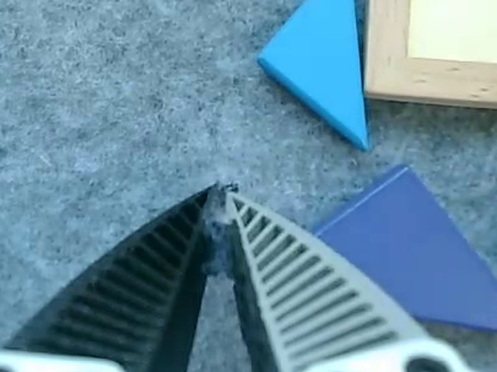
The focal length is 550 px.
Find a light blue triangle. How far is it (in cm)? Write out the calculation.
Pixel: (313, 57)
Edge pixels: (259, 61), (358, 52)
Size in the image = sqrt((358 - 259)^2 + (61 - 52)^2) = 99 px
Real size: about 2.3 cm
Distance = focal length * real size / size in the image = 550 * 2.3 / 99 = 12.8 cm
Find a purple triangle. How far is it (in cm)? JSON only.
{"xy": [394, 232], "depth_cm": 12.0}
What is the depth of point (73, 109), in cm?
13.9
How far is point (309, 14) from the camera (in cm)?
12.9
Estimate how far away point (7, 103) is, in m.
0.140
